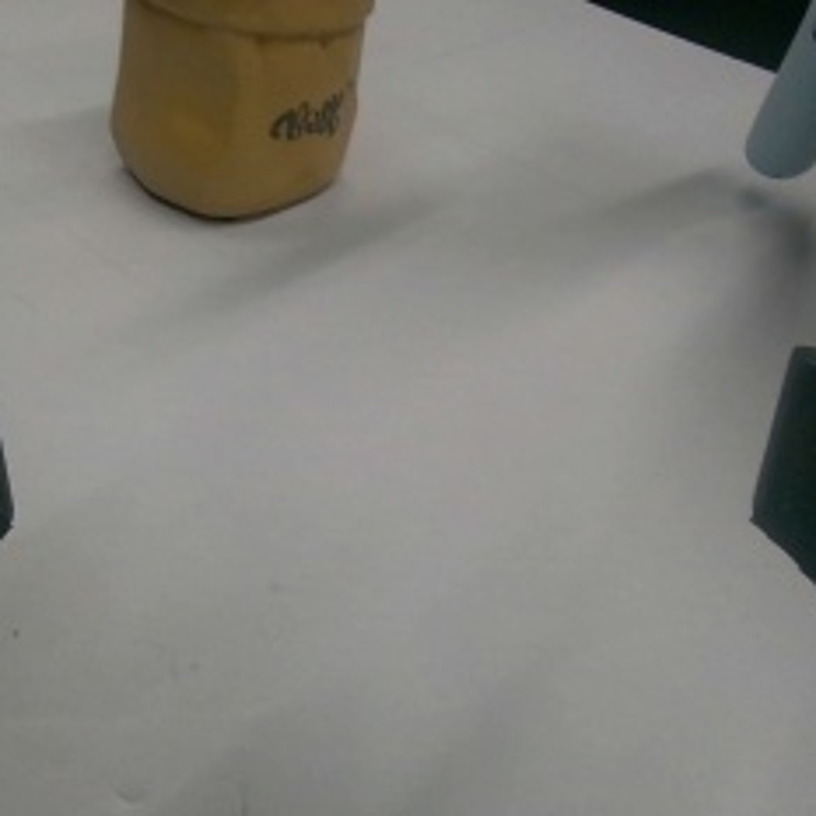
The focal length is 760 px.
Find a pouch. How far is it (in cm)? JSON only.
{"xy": [239, 92], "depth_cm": 22.3}
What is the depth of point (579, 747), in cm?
14.4
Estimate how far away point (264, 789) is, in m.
0.129
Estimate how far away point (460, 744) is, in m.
0.140
